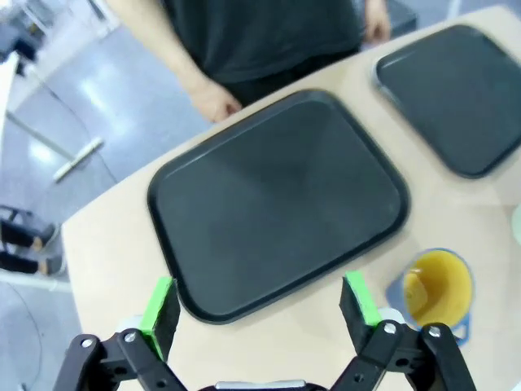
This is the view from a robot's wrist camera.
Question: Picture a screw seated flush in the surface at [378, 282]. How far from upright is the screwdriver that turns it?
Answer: approx. 0°

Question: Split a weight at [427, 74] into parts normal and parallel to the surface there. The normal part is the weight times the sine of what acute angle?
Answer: approx. 90°

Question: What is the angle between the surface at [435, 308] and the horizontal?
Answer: approx. 85°

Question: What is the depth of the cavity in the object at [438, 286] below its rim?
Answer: approx. 110mm

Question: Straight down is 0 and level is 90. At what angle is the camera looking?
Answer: approx. 24°

